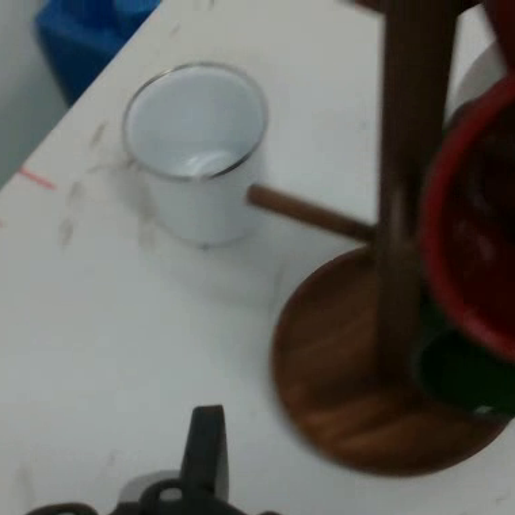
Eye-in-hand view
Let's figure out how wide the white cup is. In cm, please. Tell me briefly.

7.7 centimetres wide.

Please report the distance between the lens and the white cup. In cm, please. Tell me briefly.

About 52.3 centimetres from the camera.

